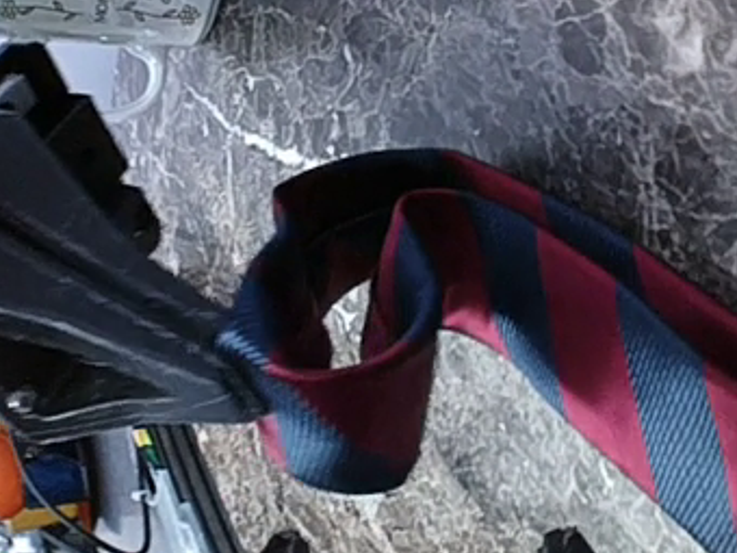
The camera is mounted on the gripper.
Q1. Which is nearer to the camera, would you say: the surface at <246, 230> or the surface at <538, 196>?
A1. surface at <538, 196>

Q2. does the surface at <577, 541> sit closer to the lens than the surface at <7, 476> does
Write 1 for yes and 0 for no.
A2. 1

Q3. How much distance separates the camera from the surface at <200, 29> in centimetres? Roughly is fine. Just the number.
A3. 36

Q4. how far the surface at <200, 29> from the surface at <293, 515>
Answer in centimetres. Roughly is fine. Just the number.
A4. 24

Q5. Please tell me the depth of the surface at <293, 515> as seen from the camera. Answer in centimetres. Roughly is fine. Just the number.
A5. 30

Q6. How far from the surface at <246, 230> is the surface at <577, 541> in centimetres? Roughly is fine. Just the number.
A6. 26

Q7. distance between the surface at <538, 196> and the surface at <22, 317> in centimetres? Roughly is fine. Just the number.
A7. 10

